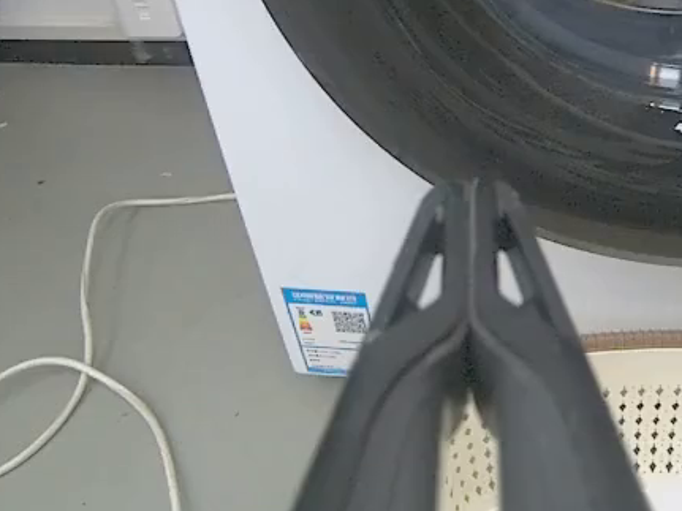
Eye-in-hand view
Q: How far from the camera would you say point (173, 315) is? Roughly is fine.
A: Approx. 0.84m.
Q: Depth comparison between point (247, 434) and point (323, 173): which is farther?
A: Point (247, 434).
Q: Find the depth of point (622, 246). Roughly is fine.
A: Approx. 0.46m.
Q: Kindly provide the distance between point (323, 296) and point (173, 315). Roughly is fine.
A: Approx. 0.27m.
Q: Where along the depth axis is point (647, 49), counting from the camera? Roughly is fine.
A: Approx. 0.43m.
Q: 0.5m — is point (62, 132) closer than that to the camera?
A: No.
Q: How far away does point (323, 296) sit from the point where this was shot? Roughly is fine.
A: Approx. 0.63m.
